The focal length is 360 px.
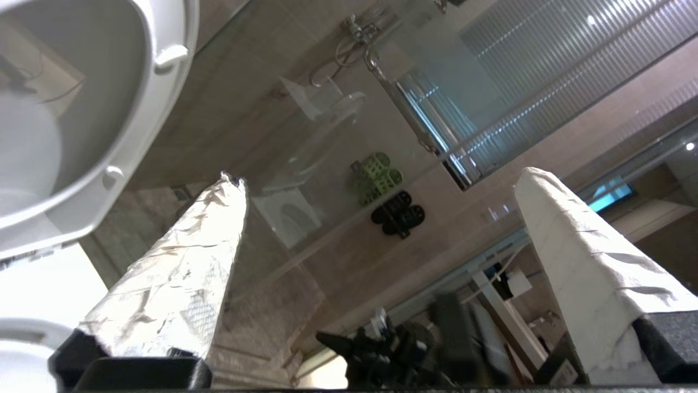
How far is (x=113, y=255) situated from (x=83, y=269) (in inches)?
22.06

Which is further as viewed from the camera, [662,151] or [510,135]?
[510,135]

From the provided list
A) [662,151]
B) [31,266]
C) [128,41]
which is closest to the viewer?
[128,41]

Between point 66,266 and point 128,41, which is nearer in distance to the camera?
point 128,41

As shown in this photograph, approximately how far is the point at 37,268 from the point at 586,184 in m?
1.356

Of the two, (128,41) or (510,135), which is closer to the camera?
(128,41)

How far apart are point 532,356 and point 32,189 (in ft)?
4.649

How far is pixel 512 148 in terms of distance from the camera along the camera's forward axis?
1672mm

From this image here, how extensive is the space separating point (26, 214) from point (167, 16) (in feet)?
0.978

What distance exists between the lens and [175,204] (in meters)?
1.387

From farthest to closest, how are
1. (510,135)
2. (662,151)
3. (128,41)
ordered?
(510,135) > (662,151) > (128,41)

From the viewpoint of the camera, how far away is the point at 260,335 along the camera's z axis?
1377mm

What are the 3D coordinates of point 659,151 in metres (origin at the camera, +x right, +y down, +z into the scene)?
(0.902, -0.152, 1.020)

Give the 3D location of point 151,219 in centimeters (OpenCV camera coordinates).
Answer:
(-69.3, 5.4, 124.5)

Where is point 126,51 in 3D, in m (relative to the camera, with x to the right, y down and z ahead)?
(-0.230, -0.158, 0.365)

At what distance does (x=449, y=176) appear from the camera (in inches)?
70.79

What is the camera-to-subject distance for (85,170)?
46.3 cm

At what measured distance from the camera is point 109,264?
1.032 m

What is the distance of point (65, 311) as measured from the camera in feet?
1.686

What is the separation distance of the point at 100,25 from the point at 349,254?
1724mm

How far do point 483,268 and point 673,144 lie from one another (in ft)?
2.123

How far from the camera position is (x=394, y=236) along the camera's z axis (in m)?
1.914

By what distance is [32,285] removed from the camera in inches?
19.44
